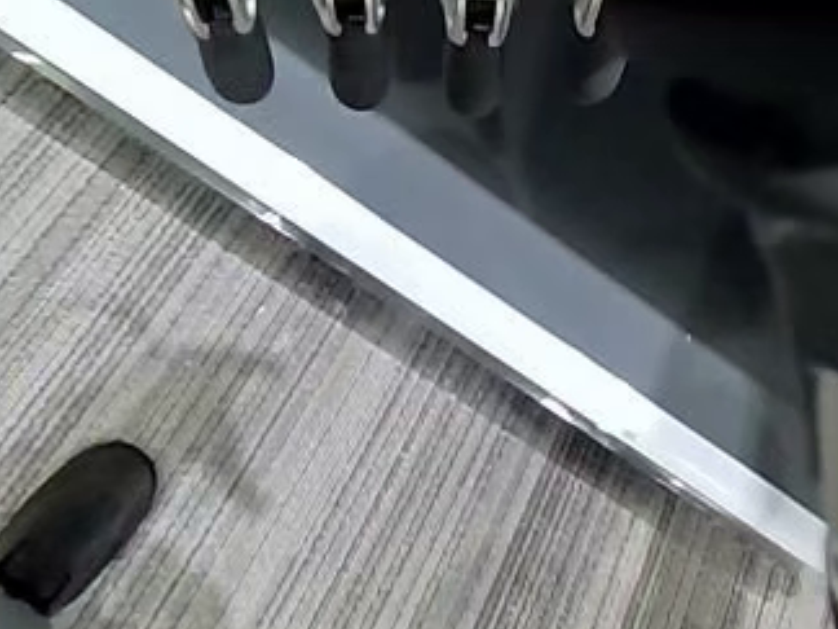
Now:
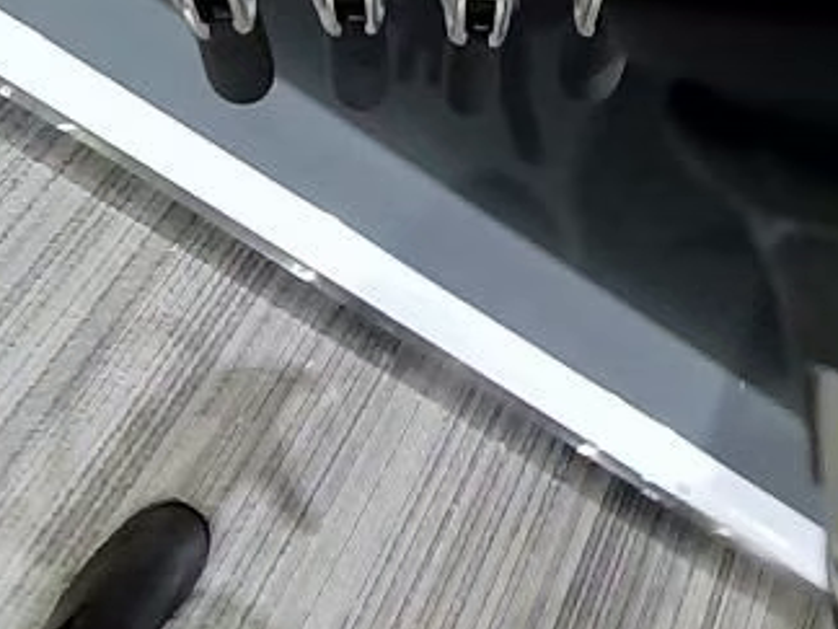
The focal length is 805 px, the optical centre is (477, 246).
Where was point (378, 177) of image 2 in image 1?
[339, 118]
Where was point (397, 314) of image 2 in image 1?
[354, 256]
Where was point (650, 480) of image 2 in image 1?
[605, 430]
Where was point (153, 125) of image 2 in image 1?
[106, 51]
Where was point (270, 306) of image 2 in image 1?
[221, 251]
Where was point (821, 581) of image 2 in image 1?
[757, 527]
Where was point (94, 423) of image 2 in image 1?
[36, 361]
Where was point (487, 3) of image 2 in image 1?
on the gripper
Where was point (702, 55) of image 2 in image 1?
on the gripper
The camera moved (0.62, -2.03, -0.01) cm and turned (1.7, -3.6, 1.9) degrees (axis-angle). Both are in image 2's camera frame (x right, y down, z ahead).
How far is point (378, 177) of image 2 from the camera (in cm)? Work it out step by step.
In image 1: (339, 118)
Lens distortion: small
Corrected for the turn = (339, 118) rotated by (-1.7, 3.6, -1.9) degrees = (387, 147)
Shift in y = 147 - 177 = -30 px
Pixels from centre = 147 - 246 = -99 px
Depth = (focal length * move down - pixels from centre * move ahead) / shift = (805 * (-2.03) - (-99) * (-0.01)) / (-30) = (-1634.15 - 0.99) / (-30) = -1635.14 / (-30) = 54.5 cm
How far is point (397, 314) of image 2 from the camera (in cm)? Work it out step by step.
In image 1: (354, 256)
Lens distortion: small
Corrected for the turn = (354, 256) rotated by (-1.7, 3.6, -1.9) degrees = (406, 283)
Shift in y = 283 - 314 = -31 px
Pixels from centre = 283 - 246 = 37 px
Depth = (focal length * move down - pixels from centre * move ahead) / shift = (805 * (-2.03) - 37 * (-0.01)) / (-31) = (-1634.15 - (-0.37)) / (-31) = -1633.78 / (-31) = 52.7 cm
